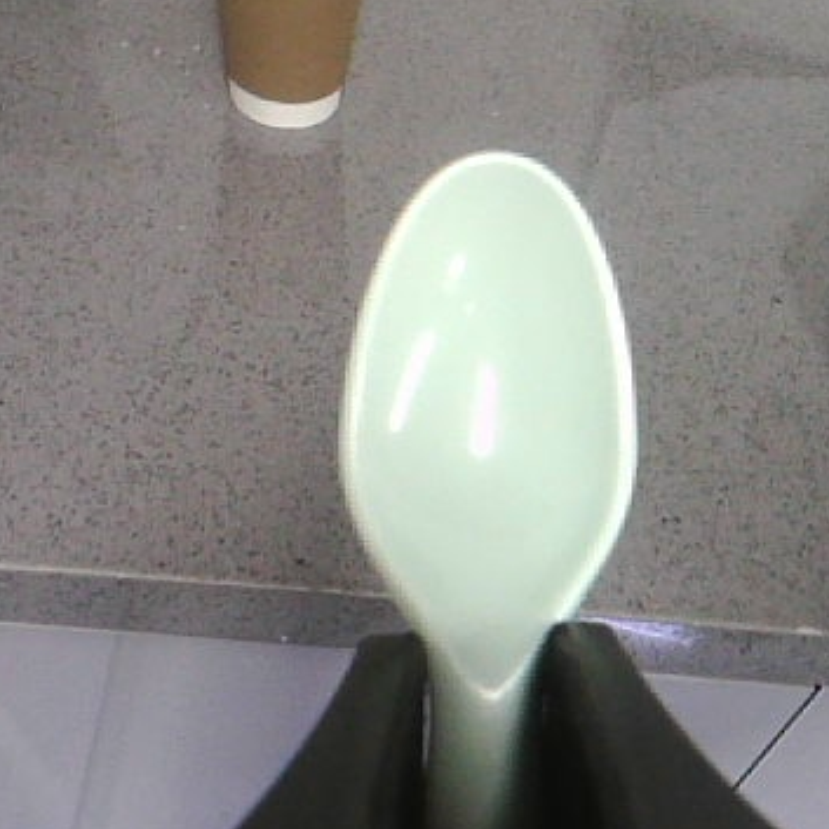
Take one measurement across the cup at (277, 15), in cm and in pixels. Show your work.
Real size ≈ 6.7 cm
Opposite edges: (219, 15), (358, 15)
Size in the image = 358 - 219 = 139 px
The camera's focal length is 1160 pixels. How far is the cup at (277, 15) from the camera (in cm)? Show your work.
Depth = focal length · real size / size in the image = 1160 · 6.7 / 139 = 55.9 cm
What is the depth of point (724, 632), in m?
0.428
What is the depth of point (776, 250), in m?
0.559
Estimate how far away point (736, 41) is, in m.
0.742
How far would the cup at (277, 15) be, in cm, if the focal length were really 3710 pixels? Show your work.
Depth = focal length · real size / size in the image = 3710 · 6.7 / 139 = 178.8 cm
